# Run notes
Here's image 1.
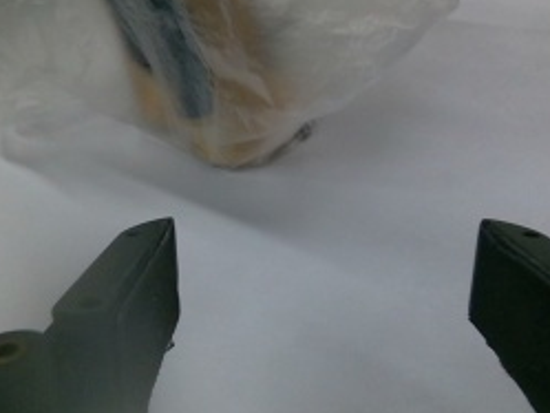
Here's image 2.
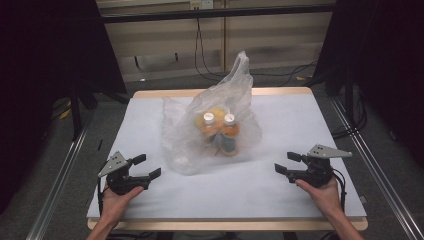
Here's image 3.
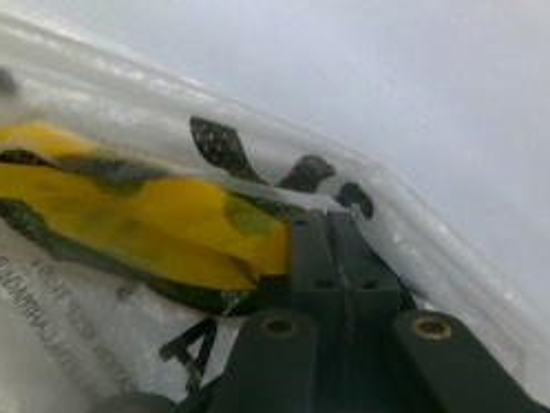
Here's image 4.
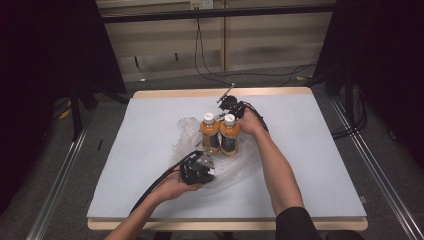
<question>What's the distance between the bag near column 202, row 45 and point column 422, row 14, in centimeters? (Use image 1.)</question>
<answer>approx. 10.2 cm</answer>
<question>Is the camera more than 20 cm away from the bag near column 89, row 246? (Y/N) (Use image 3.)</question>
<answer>N</answer>
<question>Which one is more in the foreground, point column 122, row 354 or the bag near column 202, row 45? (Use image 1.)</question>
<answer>point column 122, row 354</answer>
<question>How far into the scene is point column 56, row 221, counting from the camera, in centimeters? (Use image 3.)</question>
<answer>approx. 9.3 cm</answer>
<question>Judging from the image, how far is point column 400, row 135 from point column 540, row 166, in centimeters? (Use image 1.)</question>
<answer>approx. 6.9 cm</answer>
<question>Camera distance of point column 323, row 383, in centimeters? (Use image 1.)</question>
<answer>approx. 16.1 cm</answer>
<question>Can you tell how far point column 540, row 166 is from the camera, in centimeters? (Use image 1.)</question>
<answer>approx. 22.2 cm</answer>
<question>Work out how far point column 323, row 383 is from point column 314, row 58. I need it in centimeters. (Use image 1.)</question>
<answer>approx. 14.0 cm</answer>
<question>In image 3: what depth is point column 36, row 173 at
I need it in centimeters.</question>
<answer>approx. 9.2 cm</answer>
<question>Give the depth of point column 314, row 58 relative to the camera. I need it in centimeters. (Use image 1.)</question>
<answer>approx. 22.0 cm</answer>
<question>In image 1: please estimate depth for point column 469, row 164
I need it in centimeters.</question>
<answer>approx. 23.1 cm</answer>
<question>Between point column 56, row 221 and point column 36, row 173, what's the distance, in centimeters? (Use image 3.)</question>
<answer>approx. 1.0 cm</answer>
